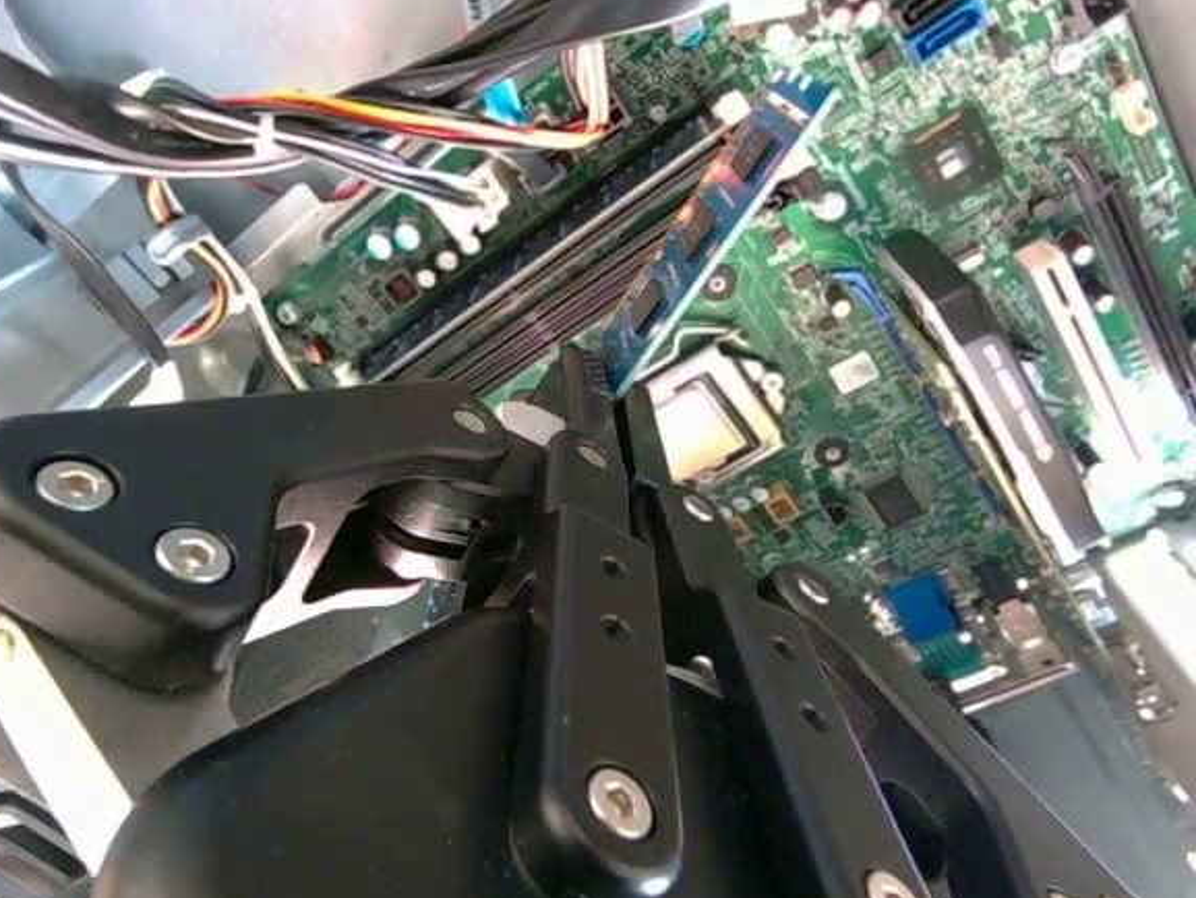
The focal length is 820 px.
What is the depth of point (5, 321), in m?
0.188
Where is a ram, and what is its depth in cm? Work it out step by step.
Location: (725, 185)
Edge pixels: (610, 363), (811, 80)
Size in the image = √((811 − 610)² + (363 − 80)²) = 347 px
Real size ≈ 6.4 cm
Distance from the camera = focal length × real size ÷ size in the image = 820 × 6.4 ÷ 347 = 15.1 cm
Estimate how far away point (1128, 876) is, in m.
0.217
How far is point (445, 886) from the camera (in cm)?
6.1
